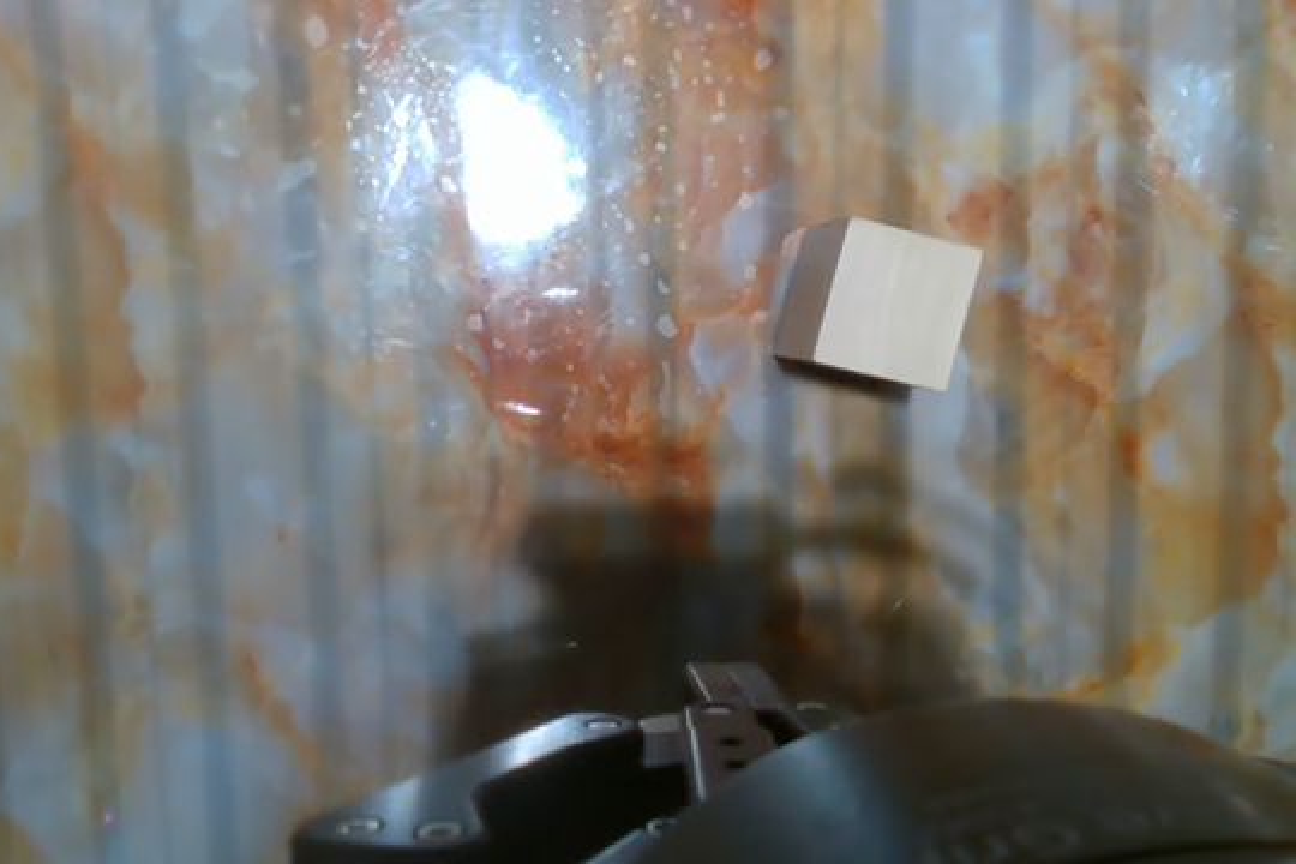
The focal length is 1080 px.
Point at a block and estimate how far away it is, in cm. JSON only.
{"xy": [882, 279], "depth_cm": 37.1}
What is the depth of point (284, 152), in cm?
41.0
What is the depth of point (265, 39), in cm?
40.5
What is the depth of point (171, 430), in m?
0.421
